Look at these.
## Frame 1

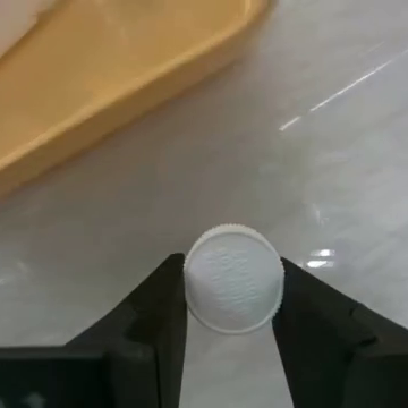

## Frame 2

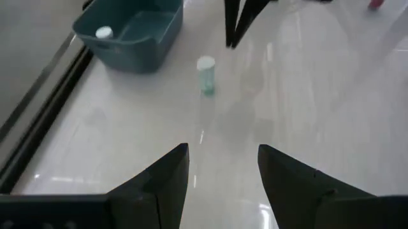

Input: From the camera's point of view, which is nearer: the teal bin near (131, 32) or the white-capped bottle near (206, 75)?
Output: the white-capped bottle
